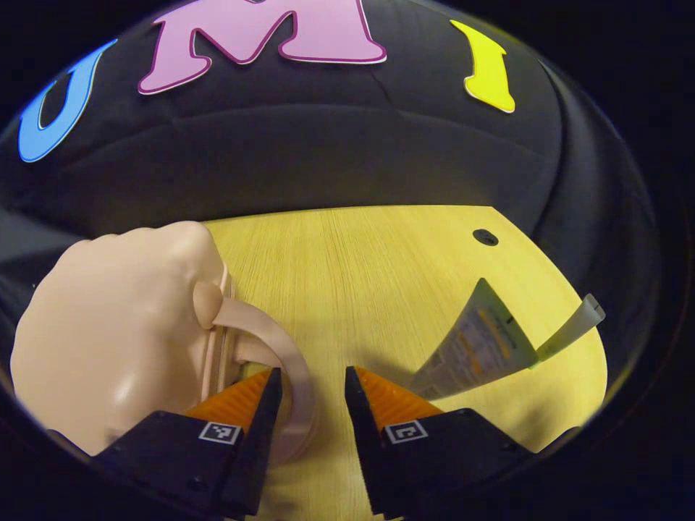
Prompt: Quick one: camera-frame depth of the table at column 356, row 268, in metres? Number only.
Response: 0.333

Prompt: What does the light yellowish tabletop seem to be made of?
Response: Wood or wood-look laminate

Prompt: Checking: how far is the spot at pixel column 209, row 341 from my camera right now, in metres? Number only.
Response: 0.132

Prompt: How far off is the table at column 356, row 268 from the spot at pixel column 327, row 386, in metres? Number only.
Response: 0.189

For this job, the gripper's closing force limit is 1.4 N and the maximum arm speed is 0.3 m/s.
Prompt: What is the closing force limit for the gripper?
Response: The gripper's closing force limit is 1.4 N.

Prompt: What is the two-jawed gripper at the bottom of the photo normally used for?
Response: Grasping and picking up objects

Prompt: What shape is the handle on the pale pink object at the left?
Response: It is a curved, arch-like loop.

